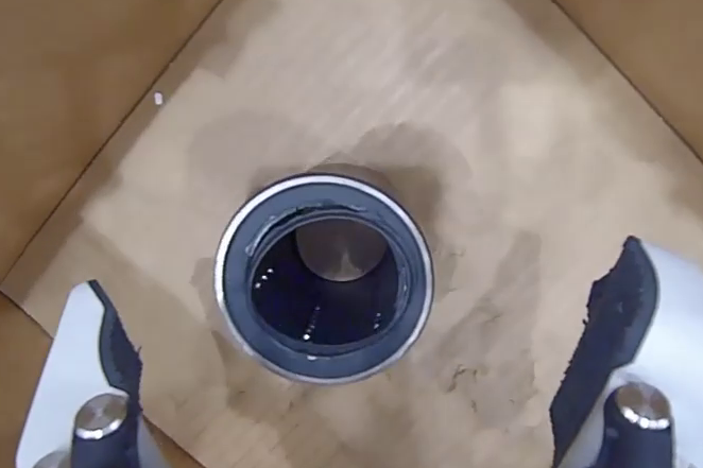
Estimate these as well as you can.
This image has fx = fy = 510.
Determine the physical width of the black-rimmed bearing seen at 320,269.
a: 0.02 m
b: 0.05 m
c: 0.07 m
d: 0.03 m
b
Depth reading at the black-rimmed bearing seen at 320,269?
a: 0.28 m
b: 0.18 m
b
